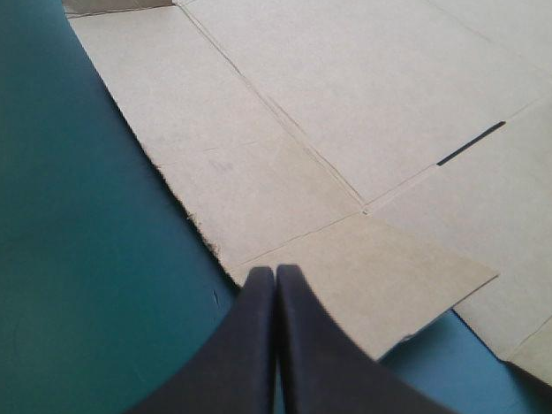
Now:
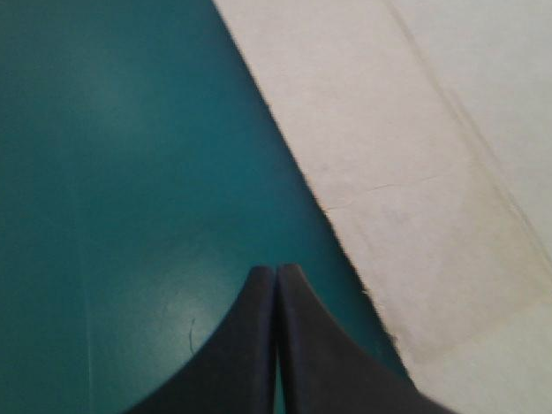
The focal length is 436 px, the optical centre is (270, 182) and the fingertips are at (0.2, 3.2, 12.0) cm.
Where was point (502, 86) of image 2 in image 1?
[304, 88]
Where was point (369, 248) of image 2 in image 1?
[195, 187]
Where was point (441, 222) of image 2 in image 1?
[259, 168]
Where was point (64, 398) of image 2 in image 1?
out of view
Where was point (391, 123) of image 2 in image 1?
[218, 111]
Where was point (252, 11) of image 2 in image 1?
[111, 53]
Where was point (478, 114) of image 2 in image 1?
[289, 107]
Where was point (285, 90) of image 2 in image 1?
[132, 94]
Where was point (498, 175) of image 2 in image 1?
[306, 141]
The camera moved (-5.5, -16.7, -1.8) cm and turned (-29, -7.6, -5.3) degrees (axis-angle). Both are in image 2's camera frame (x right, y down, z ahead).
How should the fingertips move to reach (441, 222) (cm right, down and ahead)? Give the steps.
Match in image 1: (259, 168)
Lens distortion: small
With the camera's turn undone = (259, 168) rotated by (29, 7.6, 5.3) degrees = (335, -77)
Shift in y = -77 − 222 = -299 px
Pixels from centre = -77 − 182 = -259 px
Depth = (focal length × move down − pixels from centre × move ahead) ÷ shift = (436 × (-16.7) − (-259) × (-1.8)) ÷ (-299) = (-7281.2 − 466.2) ÷ (-299) = -7747.4 ÷ (-299) = 25.9 cm
Right of the camera = (x − centre x) × depth ÷ focal length = (441 − 270) × 25.9 ÷ 436 = 10.2 cm
Down from the camera = (y − centre y) × depth ÷ focal length = (222 − 182) × 25.9 ÷ 436 = 2.4 cm
From the fingertips = (right, down, depth) − fingertips = (10.2, 2.4, 25.9) − (0.2, 3.2, 12.0) = (10.0, -0.8, 13.9) cm
Between the fingers? no
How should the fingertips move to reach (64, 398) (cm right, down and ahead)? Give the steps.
Match in image 1: out of view, so can't triangulate
Depth ≈ 29.4 cm
Right of the camera ≈ -13.7 cm
Down from the camera ≈ 14.4 cm
From the fingertips = (right, down, depth) − fingertips = (-13.7, 14.4, 29.4) − (0.2, 3.2, 12.0) = (-13.9, 11.2, 17.4) cm
Between the fingers? no
